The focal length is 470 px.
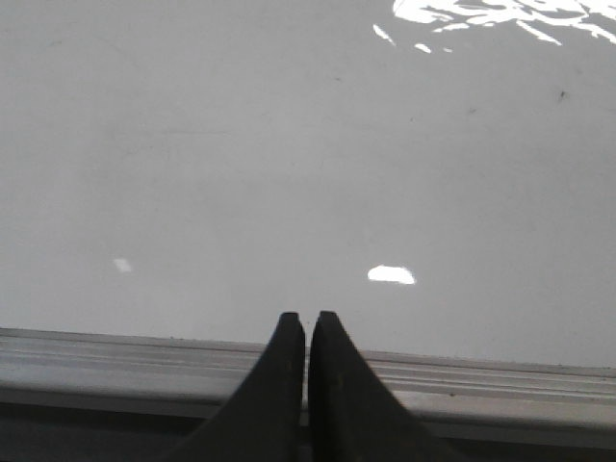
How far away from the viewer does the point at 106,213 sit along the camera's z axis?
0.17 m

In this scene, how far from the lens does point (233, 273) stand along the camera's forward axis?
16.2cm

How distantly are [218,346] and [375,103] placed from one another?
9.9 centimetres

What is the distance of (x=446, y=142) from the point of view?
167 mm

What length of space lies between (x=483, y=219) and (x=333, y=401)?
4.21 inches

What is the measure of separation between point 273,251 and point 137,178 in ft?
0.18

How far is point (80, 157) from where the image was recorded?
0.17m

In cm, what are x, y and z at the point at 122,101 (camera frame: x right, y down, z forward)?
(-6.7, -4.0, 17.2)

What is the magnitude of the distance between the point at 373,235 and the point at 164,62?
0.323 feet

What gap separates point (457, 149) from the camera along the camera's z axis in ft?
0.55

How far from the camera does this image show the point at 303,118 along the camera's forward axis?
16.9 centimetres

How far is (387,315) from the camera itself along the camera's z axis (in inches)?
6.18

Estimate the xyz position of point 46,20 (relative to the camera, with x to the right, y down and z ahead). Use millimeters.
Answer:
(-97, -70, 177)

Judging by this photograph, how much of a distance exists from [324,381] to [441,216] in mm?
95

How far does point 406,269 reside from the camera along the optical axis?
0.527ft

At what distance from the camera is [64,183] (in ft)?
0.56

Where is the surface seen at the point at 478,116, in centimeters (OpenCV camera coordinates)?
(6.0, -3.4, 16.9)

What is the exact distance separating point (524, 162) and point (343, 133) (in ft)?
0.21
